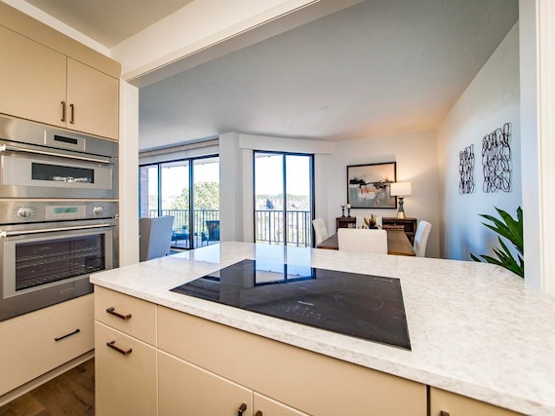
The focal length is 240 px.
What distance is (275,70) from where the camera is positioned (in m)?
2.31

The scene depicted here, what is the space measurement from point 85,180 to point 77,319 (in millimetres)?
923

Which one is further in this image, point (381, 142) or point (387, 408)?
point (381, 142)

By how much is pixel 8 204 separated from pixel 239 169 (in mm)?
3394

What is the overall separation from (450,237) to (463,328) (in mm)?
3780

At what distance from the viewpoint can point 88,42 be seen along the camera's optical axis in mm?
1730

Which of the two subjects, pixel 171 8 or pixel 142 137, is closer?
pixel 171 8

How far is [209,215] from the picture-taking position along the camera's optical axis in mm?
5739

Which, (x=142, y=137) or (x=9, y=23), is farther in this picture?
(x=142, y=137)

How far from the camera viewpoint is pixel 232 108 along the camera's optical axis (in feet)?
10.7

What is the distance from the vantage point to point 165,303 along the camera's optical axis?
796 mm

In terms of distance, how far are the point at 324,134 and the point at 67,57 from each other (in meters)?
3.94

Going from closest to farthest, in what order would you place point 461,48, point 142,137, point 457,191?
point 461,48, point 457,191, point 142,137

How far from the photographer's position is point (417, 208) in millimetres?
4511

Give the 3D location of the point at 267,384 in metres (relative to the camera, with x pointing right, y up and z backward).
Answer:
(-0.03, -0.48, -0.64)

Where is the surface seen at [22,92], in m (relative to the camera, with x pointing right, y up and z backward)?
(-1.44, 0.66, -1.28)

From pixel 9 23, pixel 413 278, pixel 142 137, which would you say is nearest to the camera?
pixel 413 278

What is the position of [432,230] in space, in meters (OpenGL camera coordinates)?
(2.80, -0.40, -4.43)

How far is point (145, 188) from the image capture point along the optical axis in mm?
6158

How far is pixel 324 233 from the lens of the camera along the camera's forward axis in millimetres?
3658

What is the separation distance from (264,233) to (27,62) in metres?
4.66

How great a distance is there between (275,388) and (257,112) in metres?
3.41

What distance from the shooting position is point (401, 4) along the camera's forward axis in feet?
5.17
